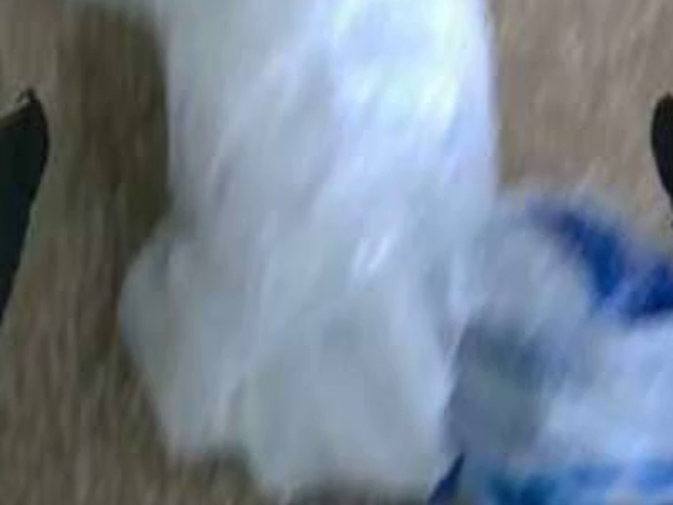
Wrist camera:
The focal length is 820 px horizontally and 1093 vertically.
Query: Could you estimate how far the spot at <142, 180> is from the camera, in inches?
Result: From the lens, the spot at <142, 180> is about 7.0 inches away.
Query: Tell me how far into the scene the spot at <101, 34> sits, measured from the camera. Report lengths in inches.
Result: From the look of it, the spot at <101, 34> is 7.0 inches from the camera.
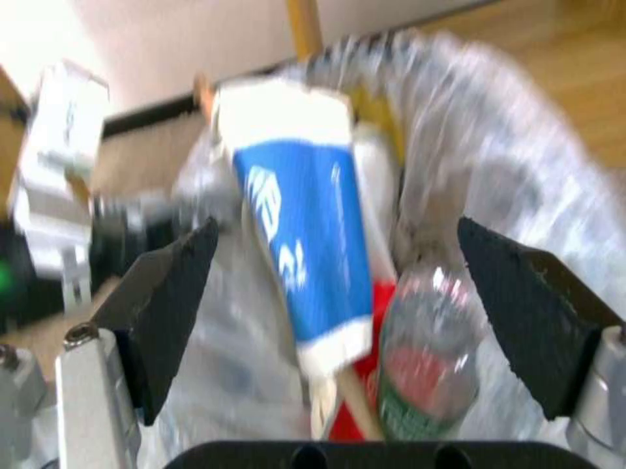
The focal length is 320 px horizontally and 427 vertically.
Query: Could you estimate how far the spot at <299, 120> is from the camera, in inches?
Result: From the lens, the spot at <299, 120> is about 5.6 inches away.
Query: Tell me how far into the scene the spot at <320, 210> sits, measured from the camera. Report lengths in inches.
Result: From the look of it, the spot at <320, 210> is 5.4 inches from the camera.
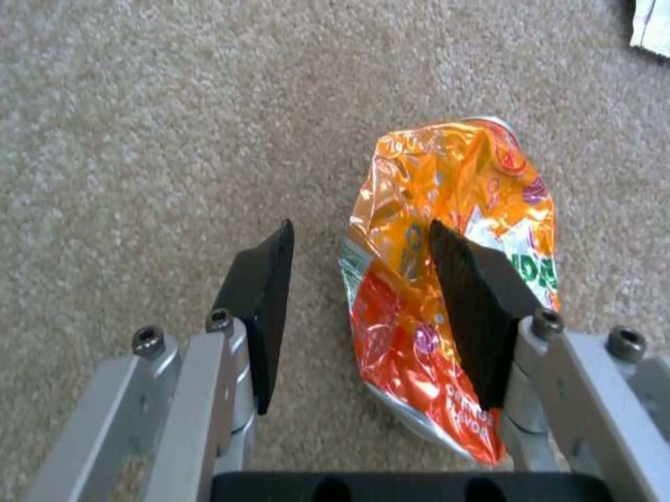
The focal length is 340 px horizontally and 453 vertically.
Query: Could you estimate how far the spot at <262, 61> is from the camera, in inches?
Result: From the lens, the spot at <262, 61> is about 7.0 inches away.
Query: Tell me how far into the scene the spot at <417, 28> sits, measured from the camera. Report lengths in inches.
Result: From the look of it, the spot at <417, 28> is 7.8 inches from the camera.
